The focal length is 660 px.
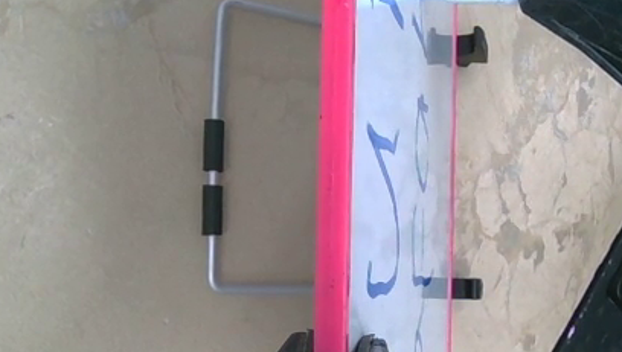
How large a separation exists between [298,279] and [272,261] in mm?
19

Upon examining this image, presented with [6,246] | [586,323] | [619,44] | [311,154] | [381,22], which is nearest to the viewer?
[381,22]

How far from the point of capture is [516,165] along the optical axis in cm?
44.8

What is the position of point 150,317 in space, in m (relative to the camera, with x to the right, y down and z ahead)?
(-0.080, 0.071, 0.331)

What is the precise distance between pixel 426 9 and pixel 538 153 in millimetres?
246

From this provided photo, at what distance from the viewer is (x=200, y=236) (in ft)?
1.133

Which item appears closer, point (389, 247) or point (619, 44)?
point (389, 247)

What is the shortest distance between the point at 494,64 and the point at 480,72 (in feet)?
0.047

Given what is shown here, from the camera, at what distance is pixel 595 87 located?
49.1cm

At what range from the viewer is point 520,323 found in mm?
441

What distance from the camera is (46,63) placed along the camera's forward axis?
32.0cm

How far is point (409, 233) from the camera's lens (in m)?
0.202

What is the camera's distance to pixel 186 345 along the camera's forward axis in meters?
0.337

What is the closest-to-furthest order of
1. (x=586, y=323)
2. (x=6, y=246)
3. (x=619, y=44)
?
(x=619, y=44) → (x=6, y=246) → (x=586, y=323)

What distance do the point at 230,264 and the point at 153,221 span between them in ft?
0.152

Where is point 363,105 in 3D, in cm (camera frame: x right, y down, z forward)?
(1.1, -1.5, 14.0)

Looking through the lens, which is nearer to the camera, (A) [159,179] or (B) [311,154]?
(A) [159,179]

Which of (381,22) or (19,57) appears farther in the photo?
(19,57)

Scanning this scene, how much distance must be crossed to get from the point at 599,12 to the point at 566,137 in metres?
0.273

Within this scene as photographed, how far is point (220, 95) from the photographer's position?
35.6 centimetres

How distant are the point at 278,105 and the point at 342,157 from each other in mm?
248

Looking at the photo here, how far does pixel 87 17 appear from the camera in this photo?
1.085 ft

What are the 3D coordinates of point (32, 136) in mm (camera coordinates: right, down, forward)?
(-127, -17, 315)
